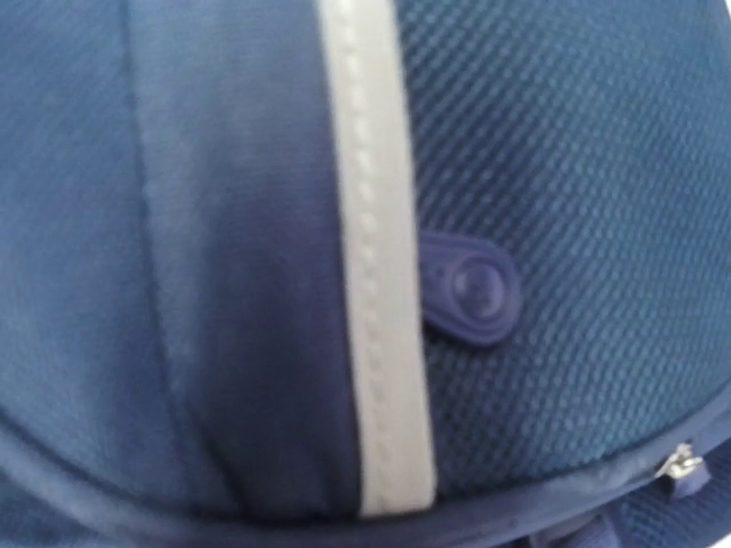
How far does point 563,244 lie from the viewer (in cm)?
9.7

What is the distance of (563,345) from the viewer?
0.097m

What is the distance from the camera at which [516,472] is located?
0.312 feet

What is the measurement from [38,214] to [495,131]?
72 millimetres

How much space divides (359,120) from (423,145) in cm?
1.1

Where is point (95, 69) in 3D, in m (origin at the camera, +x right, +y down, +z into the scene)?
(-0.040, -0.031, 0.080)

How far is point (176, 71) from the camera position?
8.2 cm

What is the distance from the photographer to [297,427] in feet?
0.286

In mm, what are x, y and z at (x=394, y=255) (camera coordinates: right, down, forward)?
(5, -3, 88)

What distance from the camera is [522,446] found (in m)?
0.095

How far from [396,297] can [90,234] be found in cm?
4.7

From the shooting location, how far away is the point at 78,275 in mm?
81

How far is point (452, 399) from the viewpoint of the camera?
9.3cm

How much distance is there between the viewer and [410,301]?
0.089 meters

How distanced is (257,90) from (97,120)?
0.024 meters

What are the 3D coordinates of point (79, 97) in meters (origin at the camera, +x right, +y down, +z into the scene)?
(-0.042, -0.026, 0.079)

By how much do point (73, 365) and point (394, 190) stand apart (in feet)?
0.182
